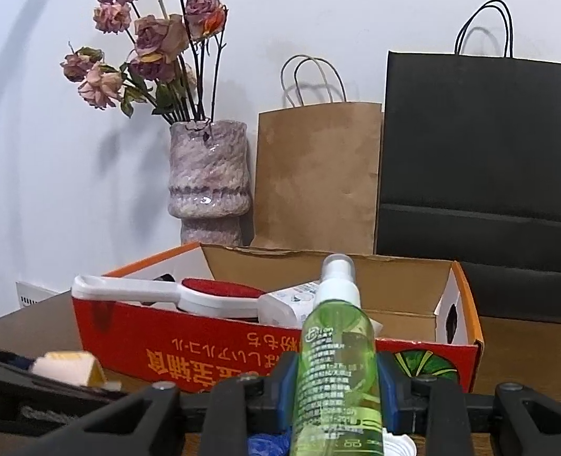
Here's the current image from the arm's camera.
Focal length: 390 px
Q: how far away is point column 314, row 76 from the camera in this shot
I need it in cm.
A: Point column 314, row 76 sits about 60.2 centimeters away.
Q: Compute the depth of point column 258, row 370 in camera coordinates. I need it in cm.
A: 24.9 centimeters or so.
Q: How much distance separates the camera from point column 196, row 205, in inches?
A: Roughly 22.6 inches.
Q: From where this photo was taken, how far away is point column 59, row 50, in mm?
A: The depth is 889 millimeters.
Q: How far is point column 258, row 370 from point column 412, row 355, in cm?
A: I get 10.2 centimeters.
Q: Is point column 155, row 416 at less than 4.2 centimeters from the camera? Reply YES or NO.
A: NO
